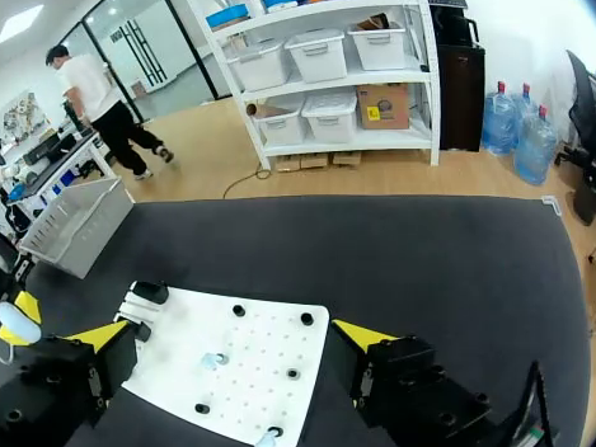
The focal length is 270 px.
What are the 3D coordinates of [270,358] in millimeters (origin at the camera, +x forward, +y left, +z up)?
(250, 23, -138)

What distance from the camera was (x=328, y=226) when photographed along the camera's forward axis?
0.37m

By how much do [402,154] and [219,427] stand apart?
1.77 metres

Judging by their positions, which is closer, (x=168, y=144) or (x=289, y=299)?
(x=289, y=299)

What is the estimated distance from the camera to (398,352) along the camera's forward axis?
0.234 ft

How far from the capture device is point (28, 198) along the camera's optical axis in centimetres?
111.9

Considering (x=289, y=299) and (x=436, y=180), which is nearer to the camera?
(x=289, y=299)

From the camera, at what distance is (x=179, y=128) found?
2988mm

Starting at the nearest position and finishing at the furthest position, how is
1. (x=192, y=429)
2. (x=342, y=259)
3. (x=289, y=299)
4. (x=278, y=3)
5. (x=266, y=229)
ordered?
(x=192, y=429)
(x=289, y=299)
(x=342, y=259)
(x=266, y=229)
(x=278, y=3)

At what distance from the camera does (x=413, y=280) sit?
0.28m

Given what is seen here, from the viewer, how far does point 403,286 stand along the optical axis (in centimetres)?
28.3

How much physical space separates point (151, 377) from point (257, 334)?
5.60 inches

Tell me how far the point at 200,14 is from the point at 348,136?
3.613 ft

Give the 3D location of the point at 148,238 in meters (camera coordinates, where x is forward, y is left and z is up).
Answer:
(0.440, 0.274, -0.026)

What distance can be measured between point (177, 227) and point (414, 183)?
1381 mm

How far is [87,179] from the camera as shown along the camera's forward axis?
293.7cm

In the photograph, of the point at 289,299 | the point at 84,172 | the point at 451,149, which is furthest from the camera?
the point at 84,172

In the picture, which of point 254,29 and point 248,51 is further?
point 254,29

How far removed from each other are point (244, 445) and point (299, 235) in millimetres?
268

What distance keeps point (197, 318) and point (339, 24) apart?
5.963 feet

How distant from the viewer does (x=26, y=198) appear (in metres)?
1.13

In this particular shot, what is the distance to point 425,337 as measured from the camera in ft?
0.78

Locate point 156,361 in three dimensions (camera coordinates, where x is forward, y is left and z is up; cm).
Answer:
(26.0, 16.2, -16.9)
